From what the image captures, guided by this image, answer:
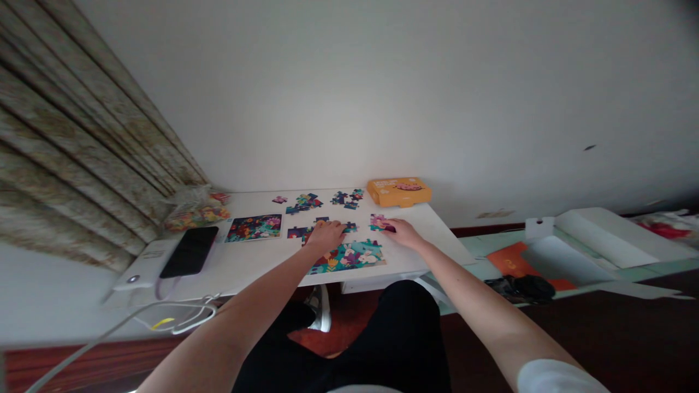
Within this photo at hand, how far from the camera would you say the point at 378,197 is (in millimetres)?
634

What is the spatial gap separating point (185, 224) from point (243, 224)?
0.158 metres

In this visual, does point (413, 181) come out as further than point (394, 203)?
Yes

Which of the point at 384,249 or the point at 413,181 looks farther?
the point at 413,181

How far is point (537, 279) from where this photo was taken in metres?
0.470

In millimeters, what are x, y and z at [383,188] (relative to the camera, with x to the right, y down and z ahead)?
(145, -48, 667)

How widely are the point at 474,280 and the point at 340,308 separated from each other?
1569 mm

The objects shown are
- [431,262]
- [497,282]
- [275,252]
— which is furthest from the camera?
[497,282]

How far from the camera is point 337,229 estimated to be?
486 mm

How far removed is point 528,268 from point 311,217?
0.871 meters

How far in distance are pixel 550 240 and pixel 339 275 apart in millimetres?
832

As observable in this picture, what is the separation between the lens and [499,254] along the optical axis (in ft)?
2.363

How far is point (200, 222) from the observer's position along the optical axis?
535mm

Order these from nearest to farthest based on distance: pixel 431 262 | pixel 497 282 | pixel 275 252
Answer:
pixel 431 262, pixel 275 252, pixel 497 282

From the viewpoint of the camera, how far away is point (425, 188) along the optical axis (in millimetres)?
686

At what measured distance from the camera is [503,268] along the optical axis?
72.2 cm

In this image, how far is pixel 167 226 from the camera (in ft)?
1.654

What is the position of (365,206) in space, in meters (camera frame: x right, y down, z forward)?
(0.071, 0.046, 0.658)

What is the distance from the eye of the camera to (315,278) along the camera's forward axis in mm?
426

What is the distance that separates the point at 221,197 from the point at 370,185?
0.568 meters

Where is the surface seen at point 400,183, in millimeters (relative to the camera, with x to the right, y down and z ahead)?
(221, -75, 698)

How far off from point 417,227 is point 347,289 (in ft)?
1.639

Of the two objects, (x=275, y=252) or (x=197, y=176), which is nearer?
(x=275, y=252)
